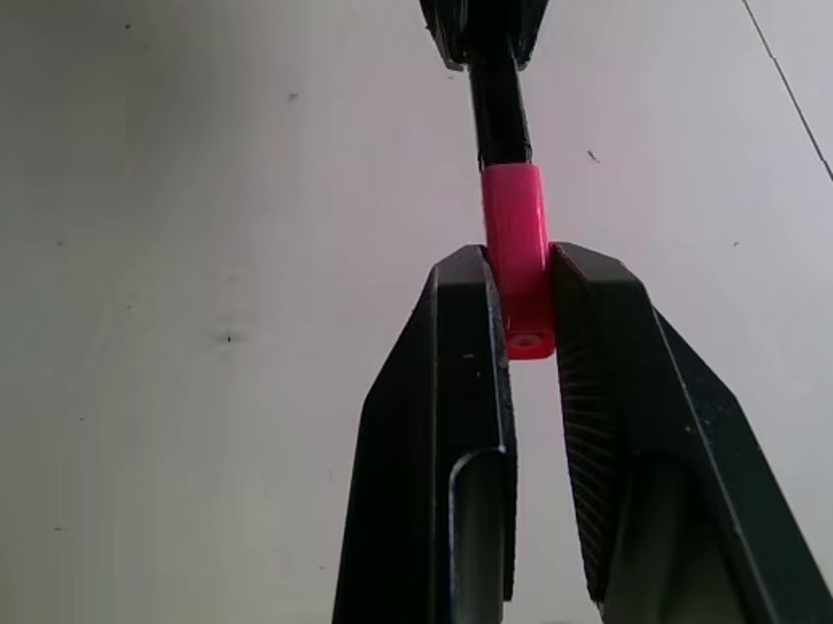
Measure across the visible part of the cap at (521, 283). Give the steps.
True size ≈ 3.1 cm
Edges: (510, 162), (528, 359)
Size in the image = √((528 − 510)² + (359 − 162)²) = 198 px
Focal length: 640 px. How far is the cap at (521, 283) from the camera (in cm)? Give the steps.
Depth = focal length × true size ÷ size in the image = 640 × 3.1 ÷ 198 = 10.0 cm
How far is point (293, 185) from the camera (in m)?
0.20
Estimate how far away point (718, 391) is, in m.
0.07
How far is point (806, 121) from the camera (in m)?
0.27
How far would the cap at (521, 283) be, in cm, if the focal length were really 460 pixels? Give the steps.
Depth = focal length × true size ÷ size in the image = 460 × 3.1 ÷ 198 = 7.2 cm
